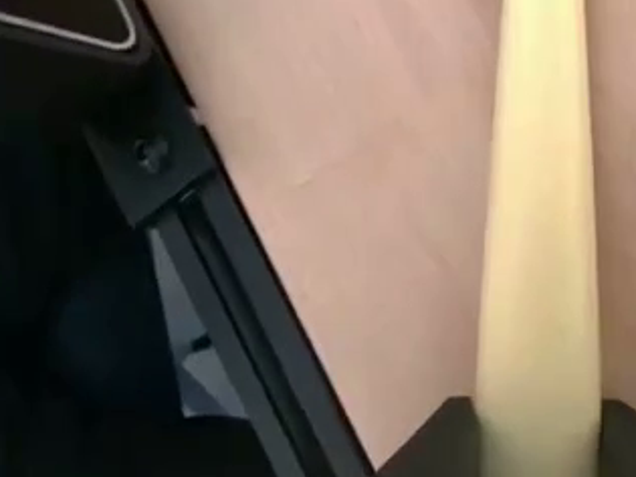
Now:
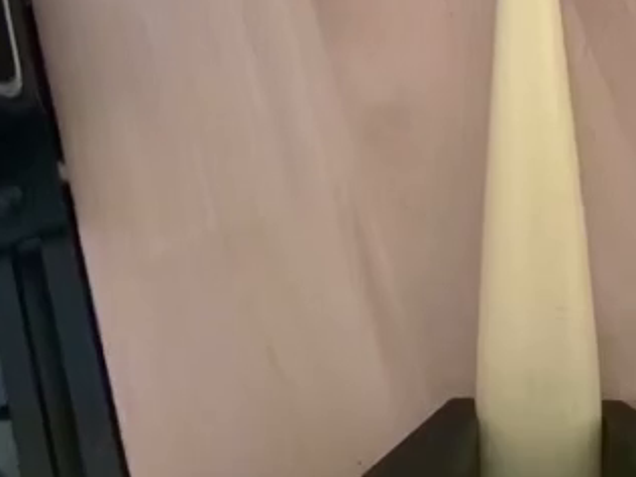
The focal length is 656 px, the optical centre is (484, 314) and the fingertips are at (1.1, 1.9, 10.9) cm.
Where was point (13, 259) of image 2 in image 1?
[179, 213]
